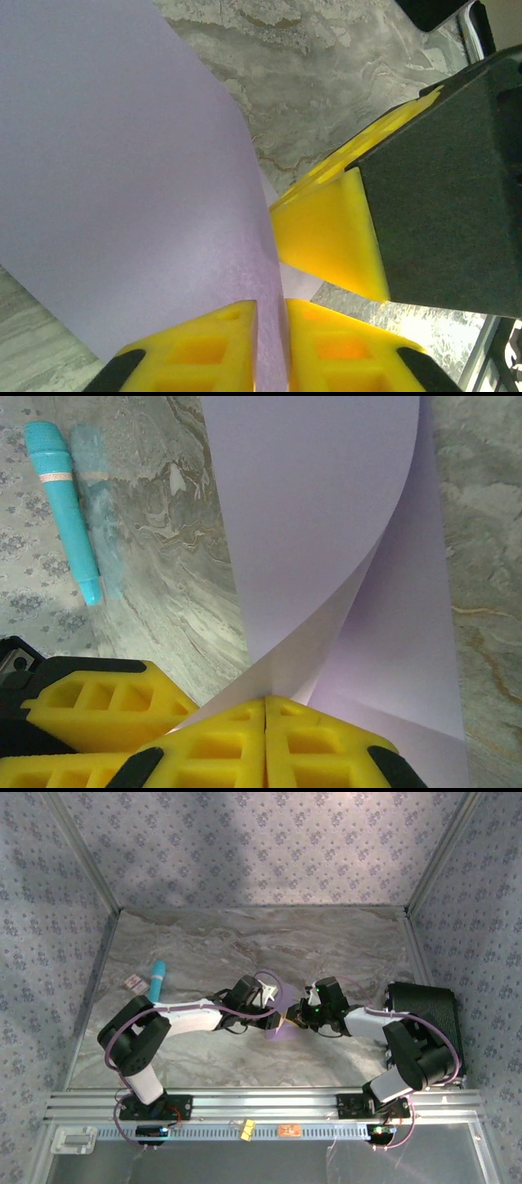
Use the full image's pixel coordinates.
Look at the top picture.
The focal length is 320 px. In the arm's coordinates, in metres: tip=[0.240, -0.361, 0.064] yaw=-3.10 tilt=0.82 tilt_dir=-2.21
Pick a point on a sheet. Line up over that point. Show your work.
Sheet: pixel (122, 162)
Where the gripper would land: (204, 296)
Offset right in the picture ≈ -0.035 m
Offset up in the picture ≈ 0.050 m
Picture right, in the arm's axes = (cos(yaw), sin(yaw)) = (cos(-3.10), sin(-3.10)) = (-0.999, -0.042)
Picture up, in the arm's axes = (-sin(yaw), cos(yaw)) = (0.042, -0.999)
Move = offset right × picture right + offset up × picture up = -0.035 × (-0.999, -0.042) + 0.050 × (0.042, -0.999) = (0.037, -0.048) m
Target = tip + move = (0.240, -0.361) + (0.037, -0.048) = (0.277, -0.409) m
Length of the move = √(0.037² + (-0.048)²) = 0.061 m
Already lined up (within 0.02 m)? 0.061 ≥ 0.02, so no
